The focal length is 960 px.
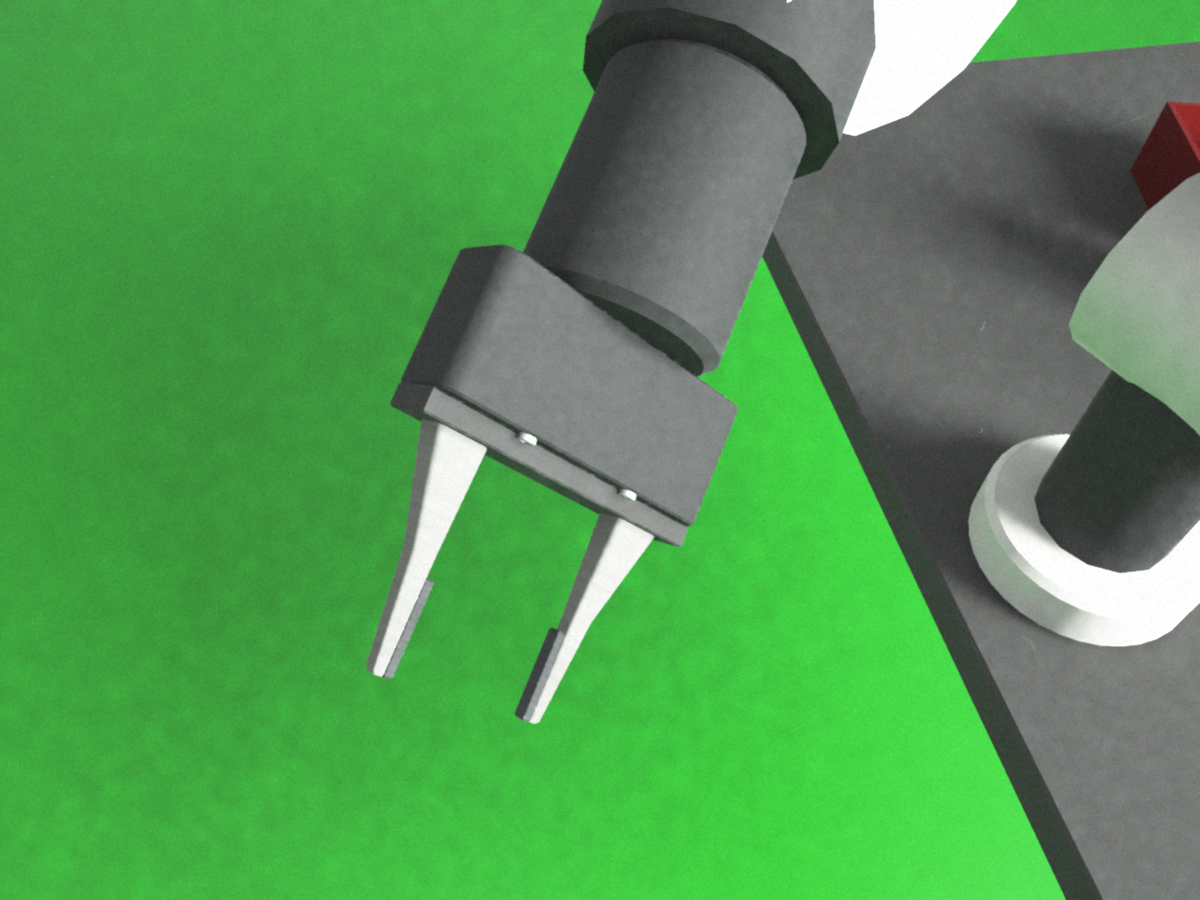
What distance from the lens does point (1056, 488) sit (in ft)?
1.62

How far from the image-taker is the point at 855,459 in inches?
70.12

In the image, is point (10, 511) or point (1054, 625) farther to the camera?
point (10, 511)

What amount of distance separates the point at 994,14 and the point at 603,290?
5.81 inches

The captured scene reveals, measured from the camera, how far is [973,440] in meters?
0.59

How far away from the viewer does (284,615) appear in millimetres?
1551

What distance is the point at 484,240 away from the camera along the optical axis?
7.039 ft

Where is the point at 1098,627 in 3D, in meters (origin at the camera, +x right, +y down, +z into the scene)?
(0.254, 0.090, 0.489)

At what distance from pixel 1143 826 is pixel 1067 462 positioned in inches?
6.85

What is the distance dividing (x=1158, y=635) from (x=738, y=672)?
104.1 cm

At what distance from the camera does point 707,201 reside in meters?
0.22

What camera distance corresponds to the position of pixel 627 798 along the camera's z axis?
1382 millimetres

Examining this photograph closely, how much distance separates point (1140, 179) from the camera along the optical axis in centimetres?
75.5

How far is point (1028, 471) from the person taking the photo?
0.53 m

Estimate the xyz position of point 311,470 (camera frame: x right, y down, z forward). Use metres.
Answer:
(-0.521, 0.037, 1.734)

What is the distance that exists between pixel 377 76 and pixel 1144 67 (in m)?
2.10

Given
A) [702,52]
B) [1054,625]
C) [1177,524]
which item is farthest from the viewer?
[1054,625]

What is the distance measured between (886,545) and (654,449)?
1.51 metres

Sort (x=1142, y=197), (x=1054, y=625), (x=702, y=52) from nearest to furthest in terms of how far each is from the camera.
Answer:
(x=702, y=52), (x=1054, y=625), (x=1142, y=197)

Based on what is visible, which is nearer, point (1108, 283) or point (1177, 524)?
point (1108, 283)

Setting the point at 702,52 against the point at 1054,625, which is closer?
the point at 702,52

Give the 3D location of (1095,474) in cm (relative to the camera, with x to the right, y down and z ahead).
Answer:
(23.9, 1.2, 46.3)

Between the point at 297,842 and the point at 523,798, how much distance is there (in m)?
0.32
